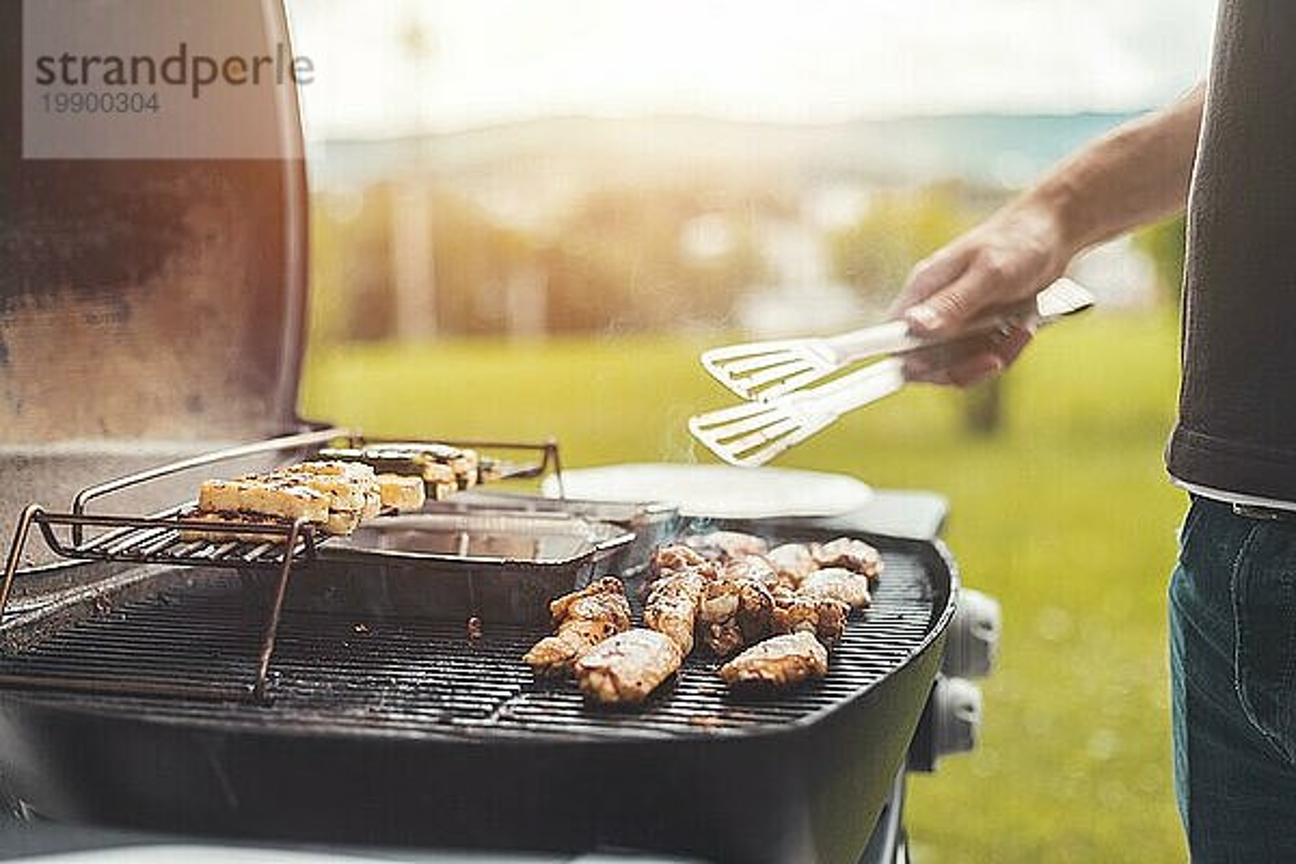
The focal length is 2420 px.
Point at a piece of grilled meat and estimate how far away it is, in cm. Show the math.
Position in the image: (778, 662)
Edge pixels: (720, 675), (826, 653)
Size in the image = sqrt((826 - 720)**2 + (675 - 653)**2) = 108 px
Actual size ~ 7.2 cm
Depth = focal length * actual size / size in the image = 2420 * 7.2 / 108 = 161.3 cm
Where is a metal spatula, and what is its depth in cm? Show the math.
Position in the image: (862, 344)
Edge pixels: (716, 379), (1091, 297)
Size in the image = sqrt((1091 - 716)**2 + (379 - 297)**2) = 384 px
Actual size ~ 30.1 cm
Depth = focal length * actual size / size in the image = 2420 * 30.1 / 384 = 189.7 cm
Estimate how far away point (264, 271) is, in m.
2.228
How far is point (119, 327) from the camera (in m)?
2.079
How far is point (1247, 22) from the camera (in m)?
1.712
